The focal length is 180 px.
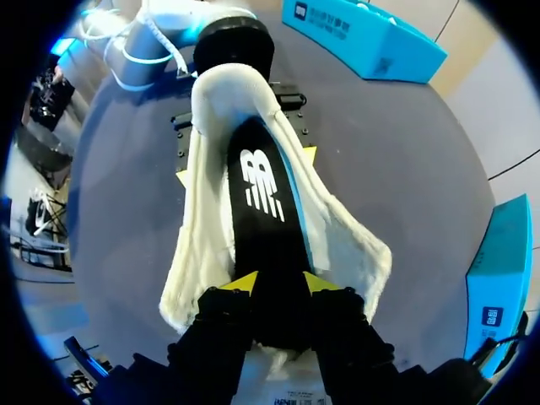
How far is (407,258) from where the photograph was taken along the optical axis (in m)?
0.170

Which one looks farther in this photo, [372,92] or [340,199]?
[372,92]

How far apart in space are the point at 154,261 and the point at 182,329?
12.0cm

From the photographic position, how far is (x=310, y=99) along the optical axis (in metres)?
0.216

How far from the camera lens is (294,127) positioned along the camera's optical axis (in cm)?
15.2

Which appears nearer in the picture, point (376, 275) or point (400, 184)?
point (376, 275)

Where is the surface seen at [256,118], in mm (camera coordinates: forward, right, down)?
(103, -17, -57)

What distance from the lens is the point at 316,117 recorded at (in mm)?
207

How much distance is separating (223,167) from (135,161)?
172 mm

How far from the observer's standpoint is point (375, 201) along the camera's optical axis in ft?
0.603

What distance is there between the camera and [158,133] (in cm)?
19.0

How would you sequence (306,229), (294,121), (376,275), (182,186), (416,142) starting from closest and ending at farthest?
(376,275) → (306,229) → (294,121) → (182,186) → (416,142)

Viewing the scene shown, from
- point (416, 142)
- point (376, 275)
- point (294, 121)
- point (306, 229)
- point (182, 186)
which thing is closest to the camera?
point (376, 275)

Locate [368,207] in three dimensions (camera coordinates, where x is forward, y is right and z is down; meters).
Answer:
(0.182, 0.096, 0.000)

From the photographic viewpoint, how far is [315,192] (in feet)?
0.319

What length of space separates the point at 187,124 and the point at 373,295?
191 mm

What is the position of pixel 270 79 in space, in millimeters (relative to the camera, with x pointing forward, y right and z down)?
(223, -18, -198)

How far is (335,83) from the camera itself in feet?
0.756

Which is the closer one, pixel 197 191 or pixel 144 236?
pixel 197 191

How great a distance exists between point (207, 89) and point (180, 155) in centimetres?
7.7

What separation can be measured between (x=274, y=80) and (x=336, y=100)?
0.099m

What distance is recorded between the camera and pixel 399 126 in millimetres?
219

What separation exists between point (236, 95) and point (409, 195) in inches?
8.88
